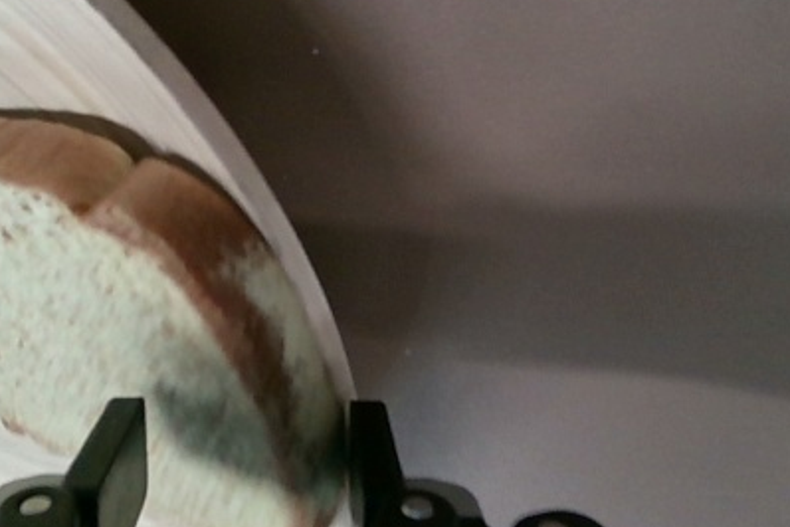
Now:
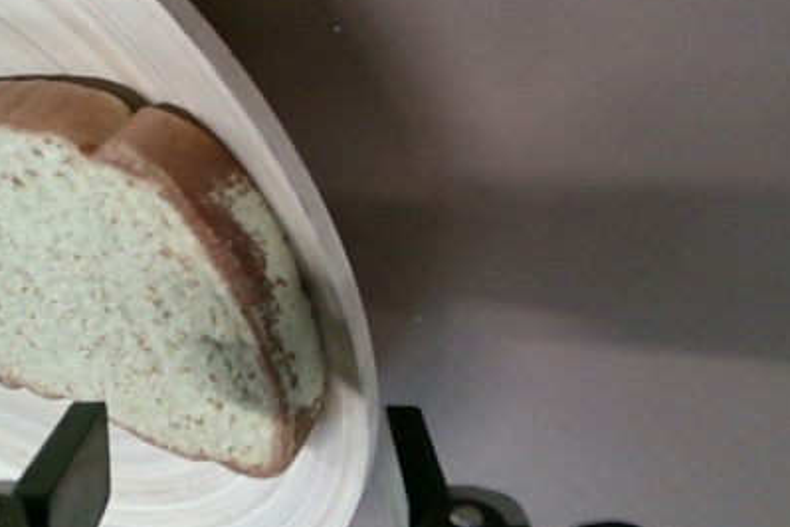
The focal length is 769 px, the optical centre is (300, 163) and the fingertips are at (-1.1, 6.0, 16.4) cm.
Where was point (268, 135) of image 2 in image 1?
[235, 170]
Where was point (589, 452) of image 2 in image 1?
[582, 488]
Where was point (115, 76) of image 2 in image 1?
[82, 106]
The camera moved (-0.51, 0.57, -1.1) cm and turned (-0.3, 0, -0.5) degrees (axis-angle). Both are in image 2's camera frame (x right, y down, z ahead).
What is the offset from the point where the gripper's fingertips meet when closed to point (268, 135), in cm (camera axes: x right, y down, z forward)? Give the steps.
Match in image 1: (235, 170)
Lens distortion: small
With the camera's turn undone = (235, 170) rotated by (0.3, 0, 0.5) degrees = (235, 165)
Parallax in x = 235 - 268 = -33 px
Pixels from centre = 235 - 300 = -65 px
Depth = (focal length · move right - pixels from centre · move ahead) / parallax = (769 · (-0.51) - (-65) · (-1.1)) / (-33) = (-392.19 - 71.5) / (-33) = -463.69 / (-33) = 14.1 cm
Right of the camera = (x - centre x) · depth / focal length = (268 - 300) · 14.1 / 769 = -0.6 cm
Down from the camera = (y - centre y) · depth / focal length = (135 - 163) · 14.1 / 769 = -0.5 cm
Offset = (right, down, depth) - fingertips = (-0.6, -0.5, 14.1) - (-1.1, 6.0, 16.4) = (0.5, -6.5, -2.3) cm
If I closed now, would that point be between the fingertips? no
